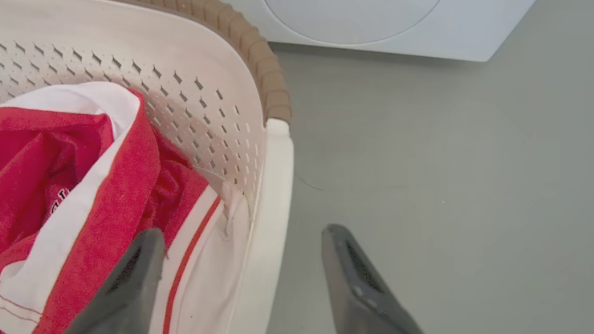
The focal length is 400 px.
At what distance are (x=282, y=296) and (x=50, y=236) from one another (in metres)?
0.142

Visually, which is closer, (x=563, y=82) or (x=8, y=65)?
(x=8, y=65)

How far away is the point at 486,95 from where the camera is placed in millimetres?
300

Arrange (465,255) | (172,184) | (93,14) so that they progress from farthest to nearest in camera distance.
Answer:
(465,255) > (172,184) > (93,14)

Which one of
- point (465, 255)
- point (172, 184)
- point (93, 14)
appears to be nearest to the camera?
point (93, 14)

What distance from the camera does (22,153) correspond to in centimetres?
19.1

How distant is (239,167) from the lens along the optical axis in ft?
0.714

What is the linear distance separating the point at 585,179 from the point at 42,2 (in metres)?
0.337

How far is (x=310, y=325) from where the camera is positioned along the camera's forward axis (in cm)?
24.7

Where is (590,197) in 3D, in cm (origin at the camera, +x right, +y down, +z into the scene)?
(18.6, 1.9, 27.8)

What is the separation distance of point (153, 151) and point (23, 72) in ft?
0.336

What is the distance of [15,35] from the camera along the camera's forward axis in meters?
0.193

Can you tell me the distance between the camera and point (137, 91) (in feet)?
0.668

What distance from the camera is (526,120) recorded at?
29.5cm

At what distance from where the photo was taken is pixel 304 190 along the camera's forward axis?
273 millimetres

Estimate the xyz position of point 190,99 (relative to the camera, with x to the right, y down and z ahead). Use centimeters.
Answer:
(-5.5, -3.5, 20.2)

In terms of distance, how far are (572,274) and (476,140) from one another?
0.324 ft

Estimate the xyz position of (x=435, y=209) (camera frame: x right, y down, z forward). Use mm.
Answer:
(89, 28, 274)

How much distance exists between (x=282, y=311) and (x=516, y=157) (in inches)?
7.32

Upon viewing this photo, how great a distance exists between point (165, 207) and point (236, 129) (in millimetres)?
58

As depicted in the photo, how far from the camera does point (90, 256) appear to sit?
0.563 feet

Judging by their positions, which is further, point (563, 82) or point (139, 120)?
point (563, 82)
